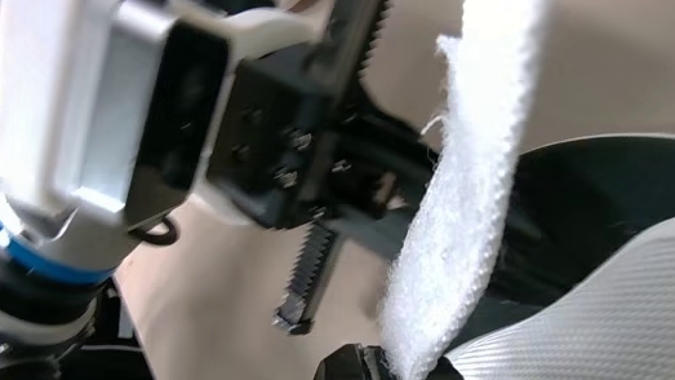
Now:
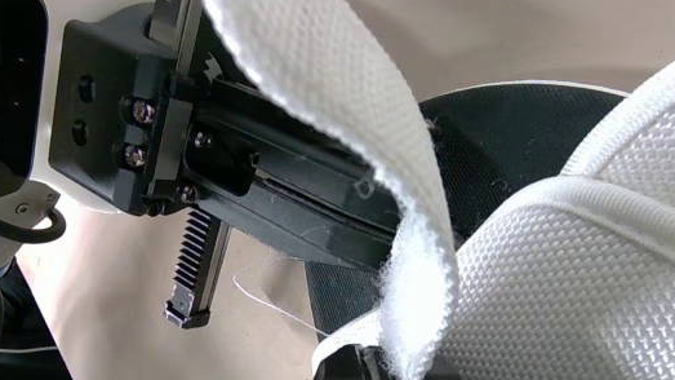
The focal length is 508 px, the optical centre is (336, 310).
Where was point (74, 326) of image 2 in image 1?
[161, 326]
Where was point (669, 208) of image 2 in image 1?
out of view
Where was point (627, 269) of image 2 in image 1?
out of view
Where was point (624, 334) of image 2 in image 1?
out of view
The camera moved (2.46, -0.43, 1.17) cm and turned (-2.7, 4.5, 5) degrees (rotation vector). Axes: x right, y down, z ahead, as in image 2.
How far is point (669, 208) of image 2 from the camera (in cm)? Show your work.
Match in image 1: out of view, so can't triangulate
Depth ≈ 8.3 cm
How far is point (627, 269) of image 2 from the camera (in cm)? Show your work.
Match in image 1: out of view, so can't triangulate
Depth ≈ 8.4 cm
